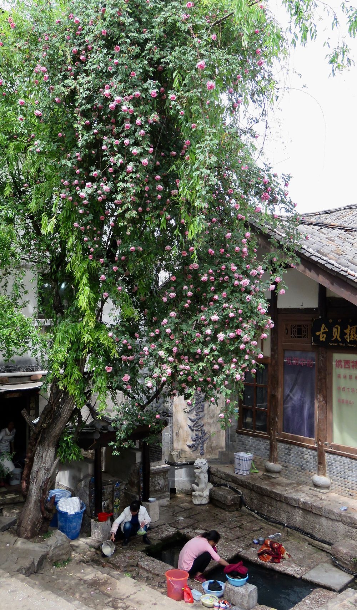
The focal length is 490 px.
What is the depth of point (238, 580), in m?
7.477
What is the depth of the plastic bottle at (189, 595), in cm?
727.0
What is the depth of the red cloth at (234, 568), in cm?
758.6
